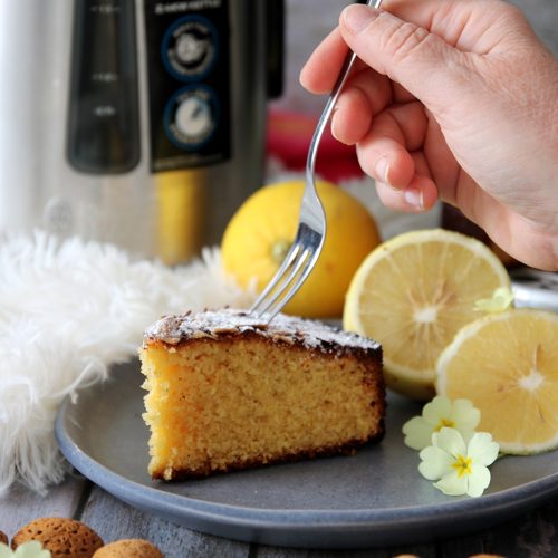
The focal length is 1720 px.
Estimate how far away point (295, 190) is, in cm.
87.1
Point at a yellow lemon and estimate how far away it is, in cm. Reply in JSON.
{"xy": [420, 300], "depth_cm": 74.7}
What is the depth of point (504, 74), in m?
0.659
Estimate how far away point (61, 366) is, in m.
0.729
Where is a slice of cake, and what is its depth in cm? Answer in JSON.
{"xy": [256, 392], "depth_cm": 68.2}
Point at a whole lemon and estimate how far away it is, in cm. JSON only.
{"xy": [277, 236], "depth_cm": 85.7}
